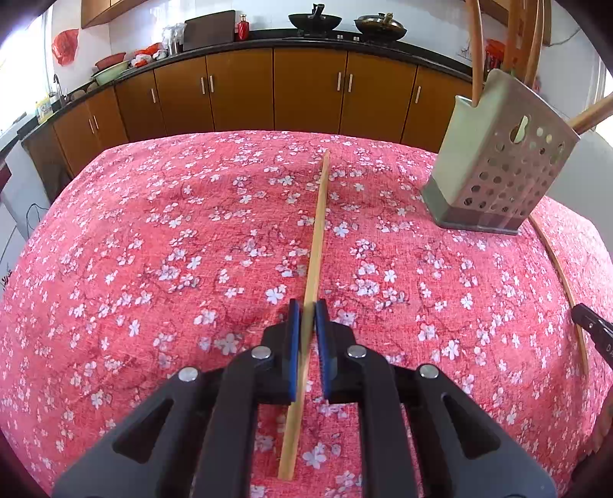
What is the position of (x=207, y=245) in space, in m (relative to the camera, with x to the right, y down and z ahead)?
(-0.069, -0.003, 0.155)

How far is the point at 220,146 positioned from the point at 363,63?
1129 mm

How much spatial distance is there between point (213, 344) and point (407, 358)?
0.351 feet

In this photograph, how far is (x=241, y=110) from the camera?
3.796 feet

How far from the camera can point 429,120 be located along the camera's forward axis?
1.090m

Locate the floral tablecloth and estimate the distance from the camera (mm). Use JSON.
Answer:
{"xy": [153, 249], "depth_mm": 150}

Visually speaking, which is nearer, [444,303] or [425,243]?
[444,303]

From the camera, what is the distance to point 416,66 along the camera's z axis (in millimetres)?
852

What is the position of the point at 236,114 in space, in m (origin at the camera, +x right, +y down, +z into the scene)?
(-0.403, -0.797, 1.176)

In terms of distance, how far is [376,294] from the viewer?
5.43 inches

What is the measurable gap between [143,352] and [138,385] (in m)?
0.021

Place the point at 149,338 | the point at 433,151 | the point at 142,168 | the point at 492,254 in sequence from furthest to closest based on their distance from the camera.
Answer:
1. the point at 433,151
2. the point at 142,168
3. the point at 492,254
4. the point at 149,338

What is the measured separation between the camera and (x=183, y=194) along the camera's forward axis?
190mm

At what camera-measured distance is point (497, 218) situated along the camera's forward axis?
0.563 ft

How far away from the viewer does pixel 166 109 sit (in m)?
1.115

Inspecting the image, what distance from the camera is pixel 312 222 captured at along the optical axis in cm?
17.3

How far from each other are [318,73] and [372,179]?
113.8 centimetres

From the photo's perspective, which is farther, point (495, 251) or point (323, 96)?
point (323, 96)
